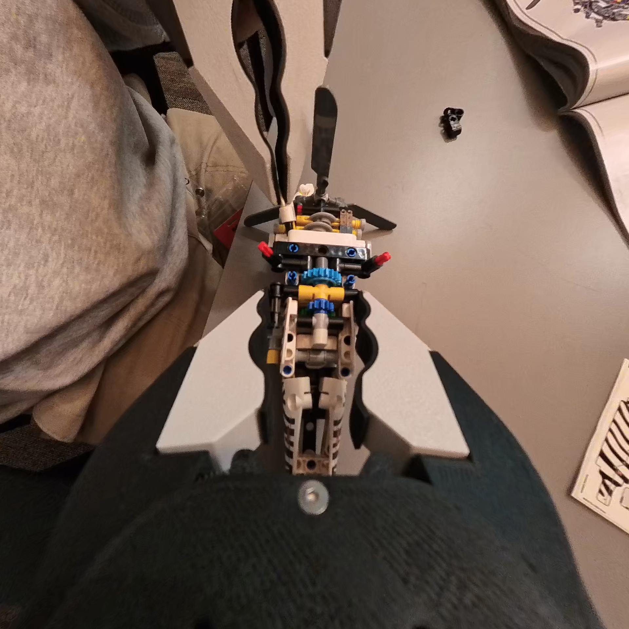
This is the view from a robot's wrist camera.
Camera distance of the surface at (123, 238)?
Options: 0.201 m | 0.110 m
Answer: 0.201 m
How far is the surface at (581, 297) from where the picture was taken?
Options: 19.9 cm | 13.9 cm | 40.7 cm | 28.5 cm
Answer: 19.9 cm
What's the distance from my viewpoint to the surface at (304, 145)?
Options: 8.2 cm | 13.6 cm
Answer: 13.6 cm
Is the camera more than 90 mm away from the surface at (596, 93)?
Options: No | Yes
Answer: Yes
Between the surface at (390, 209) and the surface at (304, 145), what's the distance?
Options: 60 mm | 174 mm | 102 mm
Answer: 102 mm
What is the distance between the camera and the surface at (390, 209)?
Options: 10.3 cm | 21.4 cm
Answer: 21.4 cm
